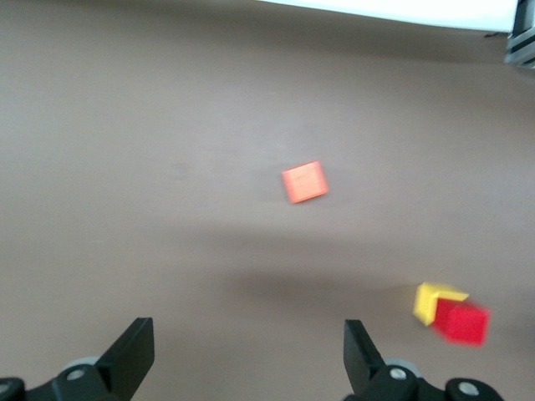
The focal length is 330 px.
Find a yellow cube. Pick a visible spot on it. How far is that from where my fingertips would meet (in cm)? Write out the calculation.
Where the fingertips would meet: at (249, 326), depth: about 16.4 cm
Yellow cube: at (430, 291), depth: about 49.7 cm
Ahead = object depth - fingertip depth = 49.7 - 16.4 = 33.3 cm
Right of the fingertips: about 25.7 cm
Down from the fingertips: about 7.4 cm
Distance = sqrt(ahead^2 + right^2 + down^2) = sqrt(33.3^2 + 25.7^2 + 7.4^2) = 42.7 cm
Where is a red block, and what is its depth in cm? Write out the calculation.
Location: (461, 322)
Edge pixels: (456, 342), (465, 301)
Size in pixels = sqrt((465 - 456)^2 + (342 - 301)^2) = 42 px
True size: about 6.1 cm
Distance from the camera = focal length * true size / size in pixels = 330 * 6.1 / 42 = 47.9 cm
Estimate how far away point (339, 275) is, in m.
0.523
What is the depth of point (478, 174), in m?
0.507
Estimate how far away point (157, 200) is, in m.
0.515
